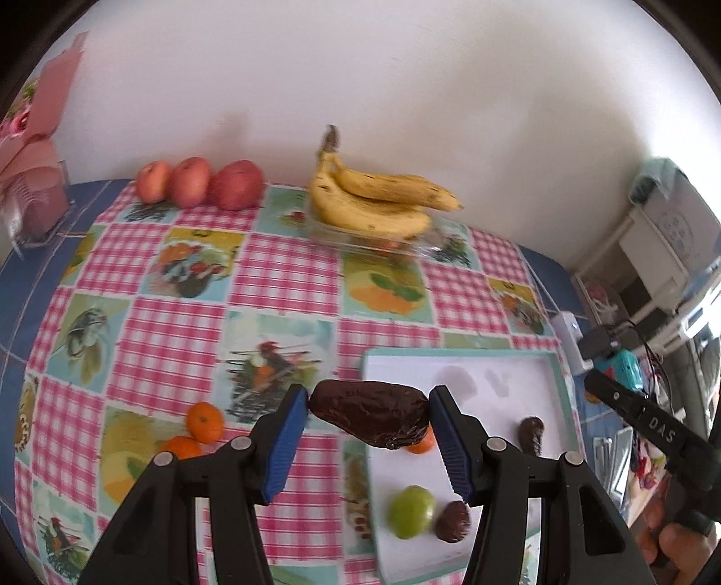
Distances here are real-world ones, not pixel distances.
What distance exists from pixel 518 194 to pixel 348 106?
35.3 cm

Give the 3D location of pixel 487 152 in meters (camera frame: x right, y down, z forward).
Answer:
(0.208, -0.281, 0.377)

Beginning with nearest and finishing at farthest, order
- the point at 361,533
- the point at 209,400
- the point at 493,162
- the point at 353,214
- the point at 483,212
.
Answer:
the point at 361,533 < the point at 209,400 < the point at 353,214 < the point at 493,162 < the point at 483,212

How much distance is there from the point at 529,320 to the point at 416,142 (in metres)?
0.341

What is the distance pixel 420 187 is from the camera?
1.098 ft

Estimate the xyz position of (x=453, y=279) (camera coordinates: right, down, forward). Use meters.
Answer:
(0.133, -0.057, 0.401)

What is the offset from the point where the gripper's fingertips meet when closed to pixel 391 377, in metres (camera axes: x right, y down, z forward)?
(0.027, 0.029, 0.152)

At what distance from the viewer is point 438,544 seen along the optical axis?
19.8 cm

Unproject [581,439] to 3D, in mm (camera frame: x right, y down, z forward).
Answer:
(347, 198, 310)

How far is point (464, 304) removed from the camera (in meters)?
0.369

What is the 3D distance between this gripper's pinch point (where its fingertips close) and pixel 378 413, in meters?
0.027

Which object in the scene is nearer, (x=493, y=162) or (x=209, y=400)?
(x=209, y=400)

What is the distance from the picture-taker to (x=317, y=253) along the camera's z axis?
0.353m

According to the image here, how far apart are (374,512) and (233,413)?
0.500 feet

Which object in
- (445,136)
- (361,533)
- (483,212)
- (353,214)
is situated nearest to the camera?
(361,533)

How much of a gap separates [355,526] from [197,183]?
1.506ft

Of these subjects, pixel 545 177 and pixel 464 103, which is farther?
pixel 545 177

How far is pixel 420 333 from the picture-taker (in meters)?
0.321

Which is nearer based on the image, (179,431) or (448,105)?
(179,431)

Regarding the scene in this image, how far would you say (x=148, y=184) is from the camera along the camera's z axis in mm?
288

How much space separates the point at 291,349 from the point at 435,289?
0.210 m

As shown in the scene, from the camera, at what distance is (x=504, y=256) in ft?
1.592

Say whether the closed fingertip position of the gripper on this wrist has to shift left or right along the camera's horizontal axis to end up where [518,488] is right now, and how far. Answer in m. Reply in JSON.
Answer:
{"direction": "right", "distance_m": 0.039}

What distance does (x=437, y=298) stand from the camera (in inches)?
14.27

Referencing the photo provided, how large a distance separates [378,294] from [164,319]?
0.254 metres

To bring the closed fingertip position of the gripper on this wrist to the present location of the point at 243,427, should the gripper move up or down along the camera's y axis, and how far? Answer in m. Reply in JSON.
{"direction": "down", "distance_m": 0.066}

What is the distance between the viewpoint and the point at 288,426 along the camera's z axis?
0.278ft
